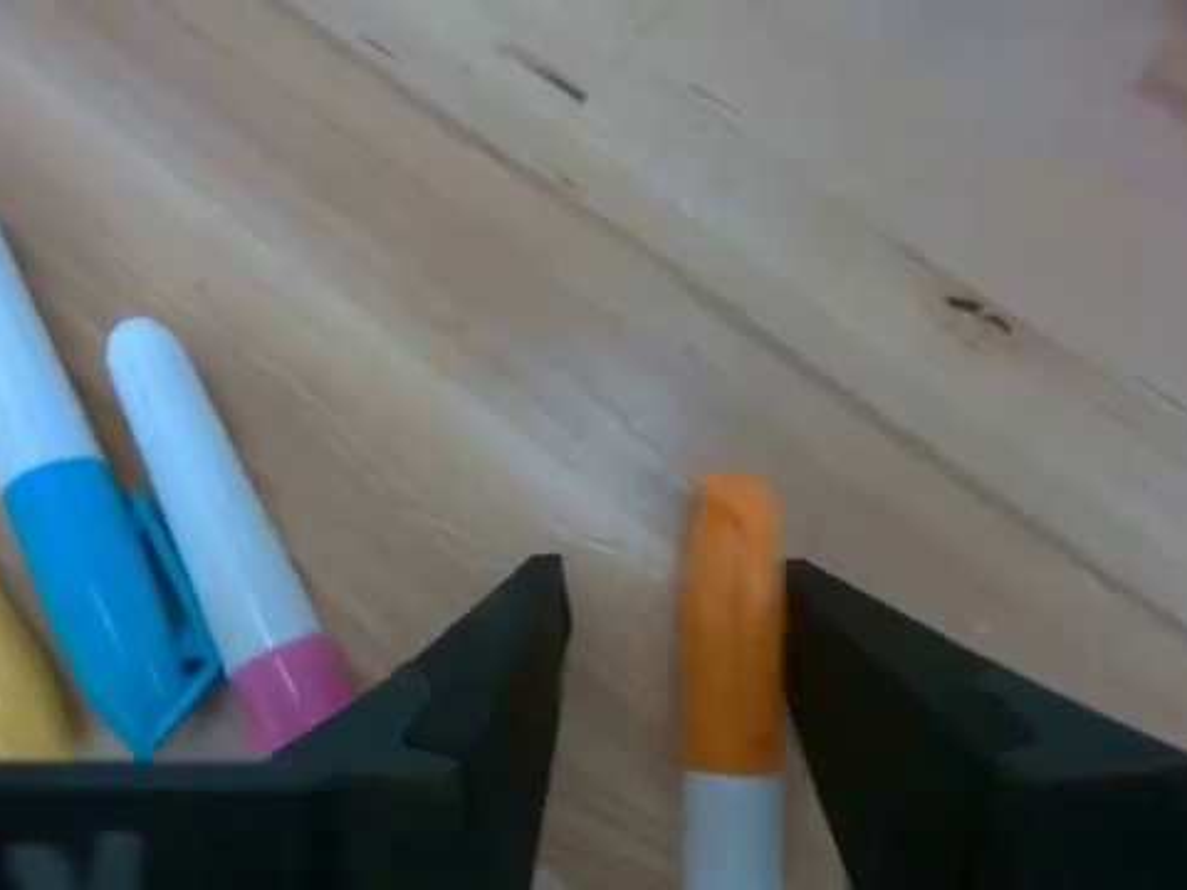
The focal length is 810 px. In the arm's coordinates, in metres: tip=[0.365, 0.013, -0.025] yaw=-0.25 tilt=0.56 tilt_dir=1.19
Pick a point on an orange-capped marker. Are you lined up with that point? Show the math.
Orange-capped marker: pixel (730, 648)
Spot straight below the gripper: (670, 585)
Gap right in the image ≈ 0.005 m
Gap up in the image ≈ -0.008 m
Image right, in the arm's axes = (cos(yaw), sin(yaw)) = (cos(-0.25), sin(-0.25)) = (0.969, -0.247)
Image up, in the arm's axes = (-sin(yaw), cos(yaw)) = (0.247, 0.969)
Move = gap right · image right + gap up · image up = 0.005 · (0.969, -0.247) + (-0.008) · (0.247, 0.969) = (0.003, -0.009) m
Target = tip + move = (0.365, 0.013) + (0.003, -0.009) = (0.368, 0.004) m
Distance to move = √(0.003² + (-0.009)²) = 0.009 m
Lined up (within 0.02 m)? 0.009 < 0.02, so yes
